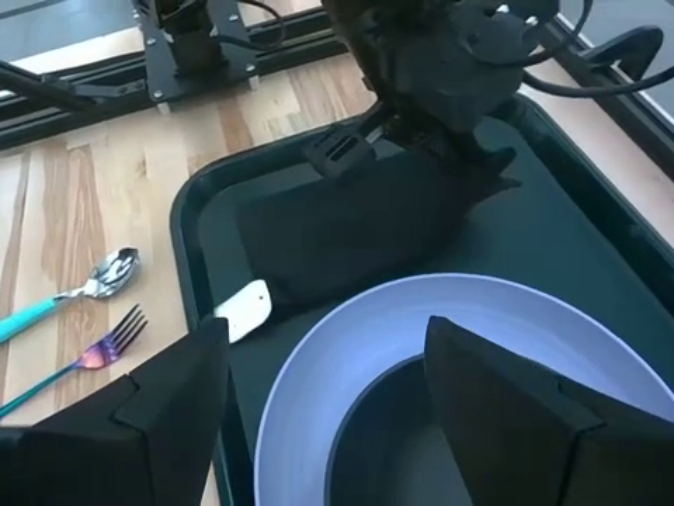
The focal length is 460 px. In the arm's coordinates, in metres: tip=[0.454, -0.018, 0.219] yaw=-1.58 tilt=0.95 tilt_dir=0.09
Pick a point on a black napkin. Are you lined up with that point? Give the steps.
Black napkin: at (339, 234)
Going straight down, the gripper lands at: (343, 454)
Gap right in the picture ~ 0.007 m
Gap up in the picture ~ 0.191 m
Picture right, in the arm's axes = (cos(yaw), sin(yaw)) = (cos(-1.58), sin(-1.58)) = (-0.009, -1.000)
Picture up, in the arm's axes = (-sin(yaw), cos(yaw)) = (1.000, -0.009)
Move = gap right * picture right + gap up * picture up = 0.007 * (-0.009, -1.000) + 0.191 * (1.000, -0.009) = (0.191, -0.009) m
Target = tip + move = (0.454, -0.018) + (0.191, -0.009) = (0.645, -0.027) m
Distance to move = sqrt(0.191**2 + (-0.009)**2) = 0.191 m
Lined up (within 0.02 m)? 0.191 >= 0.02, so no
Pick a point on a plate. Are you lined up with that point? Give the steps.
Plate: at (367, 338)
Going straight down, the gripper lands at: (343, 454)
Gap right in the picture ~ 0.021 m
Gap up in the picture ~ 0.089 m
Picture right, in the arm's axes = (cos(yaw), sin(yaw)) = (cos(-1.58), sin(-1.58)) = (-0.009, -1.000)
Picture up, in the arm's axes = (-sin(yaw), cos(yaw)) = (1.000, -0.009)
Move = gap right * picture right + gap up * picture up = 0.021 * (-0.009, -1.000) + 0.089 * (1.000, -0.009) = (0.089, -0.022) m
Target = tip + move = (0.454, -0.018) + (0.089, -0.022) = (0.543, -0.040) m
Distance to move = sqrt(0.089**2 + (-0.022)**2) = 0.092 m
Lined up (within 0.02 m)? 0.092 >= 0.02, so no
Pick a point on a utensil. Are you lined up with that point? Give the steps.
Utensil: at (110, 276)
Going straight down, the gripper lands at: (343, 454)
Gap right in the picture ~ -0.193 m
Gap up in the picture ~ 0.161 m
Picture right, in the arm's axes = (cos(yaw), sin(yaw)) = (cos(-1.58), sin(-1.58)) = (-0.009, -1.000)
Picture up, in the arm's axes = (-sin(yaw), cos(yaw)) = (1.000, -0.009)
Move = gap right * picture right + gap up * picture up = -0.193 * (-0.009, -1.000) + 0.161 * (1.000, -0.009) = (0.163, 0.192) m
Target = tip + move = (0.454, -0.018) + (0.163, 0.192) = (0.617, 0.174) m
Distance to move = sqrt(0.163**2 + 0.192**2) = 0.252 m
Lined up (within 0.02 m)? 0.252 >= 0.02, so no
